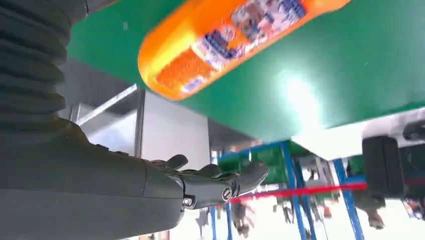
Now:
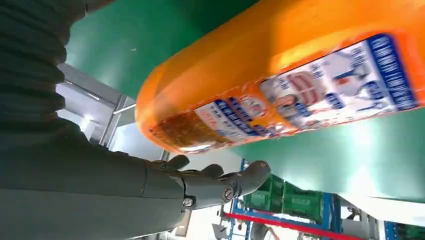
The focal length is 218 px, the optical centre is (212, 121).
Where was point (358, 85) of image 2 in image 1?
[277, 5]
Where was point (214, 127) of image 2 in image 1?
[204, 58]
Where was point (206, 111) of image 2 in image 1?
[199, 46]
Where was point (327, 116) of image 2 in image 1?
[267, 30]
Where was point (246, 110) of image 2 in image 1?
[224, 37]
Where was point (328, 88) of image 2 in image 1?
[264, 10]
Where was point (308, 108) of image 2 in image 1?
[257, 26]
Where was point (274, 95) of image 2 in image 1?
[239, 21]
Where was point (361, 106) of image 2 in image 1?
[282, 19]
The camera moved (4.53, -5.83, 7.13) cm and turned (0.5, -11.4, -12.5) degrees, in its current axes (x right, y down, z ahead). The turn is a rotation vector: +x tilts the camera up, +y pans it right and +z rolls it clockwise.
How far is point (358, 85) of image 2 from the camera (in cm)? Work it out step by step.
Same point in image 1: (277, 5)
Lens distortion: small
Without the rotation = (277, 5) rotated by (-0.5, 11.4, 12.5) degrees = (354, 20)
Parallax in y = 20 - 85 = -65 px
Pixels from centre = 20 - 121 = -101 px
Depth = (focal length * move down - pixels from centre * move ahead) / parallax = (218 * (-5.83) - (-101) * 7.13) / (-65) = (-1270.94 - (-720.13)) / (-65) = -550.81 / (-65) = 8.5 cm
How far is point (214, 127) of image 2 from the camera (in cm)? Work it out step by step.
Same point in image 1: (204, 58)
Lens distortion: small
Without the rotation = (204, 58) rotated by (-0.5, 11.4, 12.5) degrees = (261, 63)
Parallax in y = 63 - 127 = -64 px
Pixels from centre = 63 - 121 = -58 px
Depth = (focal length * move down - pixels from centre * move ahead) / parallax = (218 * (-5.83) - (-58) * 7.13) / (-64) = (-1270.94 - (-413.54)) / (-64) = -857.4 / (-64) = 13.4 cm
